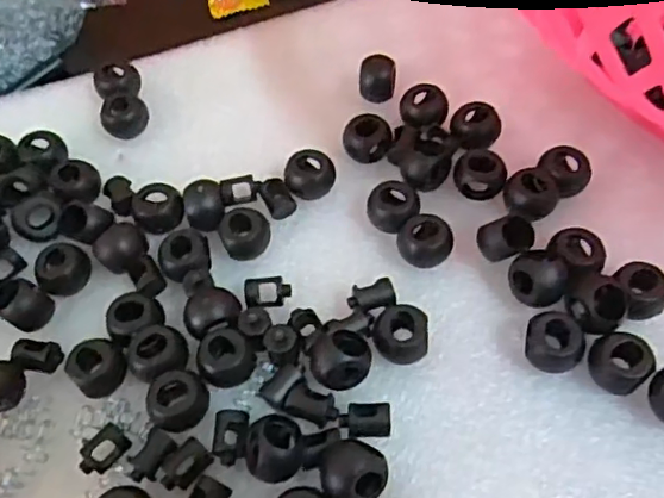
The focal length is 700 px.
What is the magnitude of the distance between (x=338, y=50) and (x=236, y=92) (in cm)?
4.6

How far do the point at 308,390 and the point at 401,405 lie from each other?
2.9 cm

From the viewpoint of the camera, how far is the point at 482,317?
0.22 m

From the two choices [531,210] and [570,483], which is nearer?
[570,483]

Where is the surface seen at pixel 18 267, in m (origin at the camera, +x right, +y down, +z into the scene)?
(-0.108, 0.006, 0.240)

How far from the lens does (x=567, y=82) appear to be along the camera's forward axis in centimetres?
27.5

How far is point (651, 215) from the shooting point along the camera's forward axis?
0.24 metres

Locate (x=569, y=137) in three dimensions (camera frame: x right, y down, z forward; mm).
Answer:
(89, -42, 262)

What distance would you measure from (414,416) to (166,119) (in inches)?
6.08

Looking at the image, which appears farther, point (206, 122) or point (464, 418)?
point (206, 122)

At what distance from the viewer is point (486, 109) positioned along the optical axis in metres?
0.25

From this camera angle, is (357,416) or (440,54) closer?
(357,416)

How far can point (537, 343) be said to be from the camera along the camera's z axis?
0.21 m

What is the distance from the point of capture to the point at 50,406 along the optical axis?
0.697ft

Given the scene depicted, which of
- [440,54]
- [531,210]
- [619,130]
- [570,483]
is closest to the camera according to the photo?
[570,483]

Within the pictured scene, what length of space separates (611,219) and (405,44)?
0.370 ft

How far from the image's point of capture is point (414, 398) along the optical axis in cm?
20.9

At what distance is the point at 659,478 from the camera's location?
7.55 inches

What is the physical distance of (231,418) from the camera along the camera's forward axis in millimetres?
202

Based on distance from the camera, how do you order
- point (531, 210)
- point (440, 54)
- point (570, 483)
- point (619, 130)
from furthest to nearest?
1. point (440, 54)
2. point (619, 130)
3. point (531, 210)
4. point (570, 483)

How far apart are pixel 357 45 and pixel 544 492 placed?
0.19 meters

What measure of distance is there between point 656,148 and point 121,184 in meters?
0.20

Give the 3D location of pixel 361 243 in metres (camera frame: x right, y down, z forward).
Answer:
(0.010, -0.002, 0.241)
